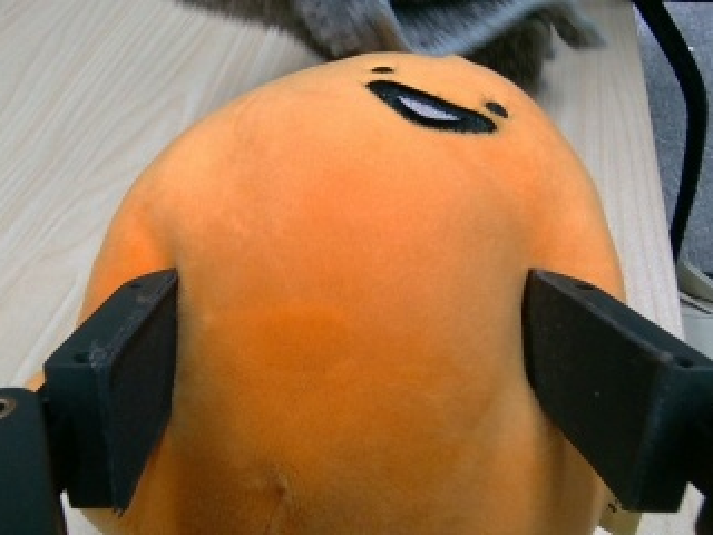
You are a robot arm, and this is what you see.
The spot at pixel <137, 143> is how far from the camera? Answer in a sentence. Relative to the camera, the spot at pixel <137, 143> sits at a depth of 9.6 inches.
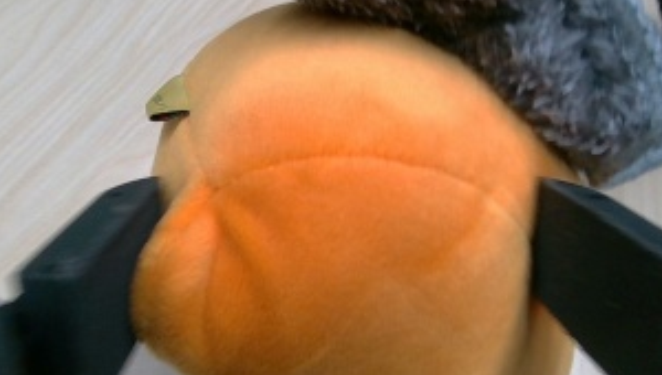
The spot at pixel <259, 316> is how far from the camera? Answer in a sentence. Relative to the camera, the spot at pixel <259, 316> sits at a depth of 2.9 inches.
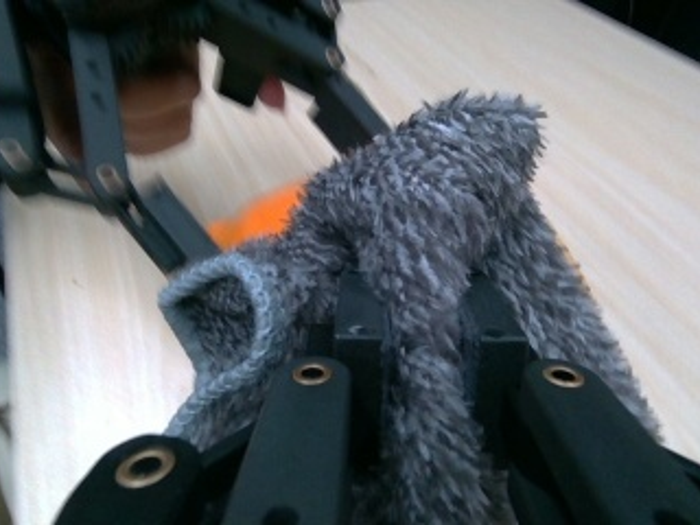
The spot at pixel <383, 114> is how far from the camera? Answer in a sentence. Relative to the camera, the spot at pixel <383, 114> sits at a depth of 14.8 inches.
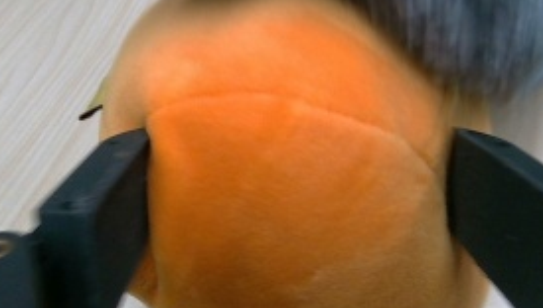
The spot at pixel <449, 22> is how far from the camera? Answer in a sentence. Relative to the camera, the spot at pixel <449, 22> sits at a depth of 4.0 inches.
